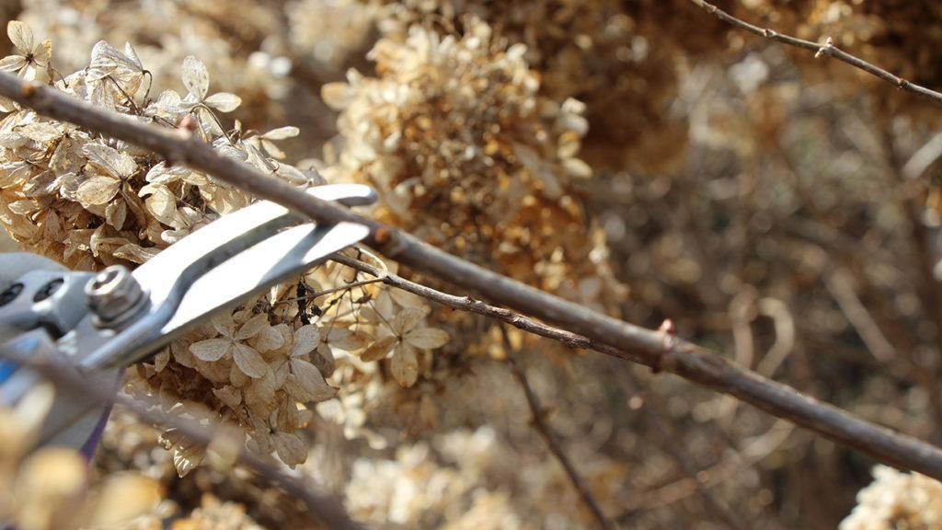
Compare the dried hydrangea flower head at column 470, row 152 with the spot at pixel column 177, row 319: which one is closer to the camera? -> The spot at pixel column 177, row 319.
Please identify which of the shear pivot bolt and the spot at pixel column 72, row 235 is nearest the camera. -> The shear pivot bolt.
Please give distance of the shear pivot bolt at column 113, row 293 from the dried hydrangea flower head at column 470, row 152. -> Approximately 181 mm.
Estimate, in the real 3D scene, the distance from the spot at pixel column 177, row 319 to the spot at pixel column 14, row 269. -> Approximately 54 mm.
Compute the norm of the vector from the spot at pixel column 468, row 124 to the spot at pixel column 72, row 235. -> Approximately 157 mm.
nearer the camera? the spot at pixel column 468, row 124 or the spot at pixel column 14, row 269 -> The spot at pixel column 14, row 269.
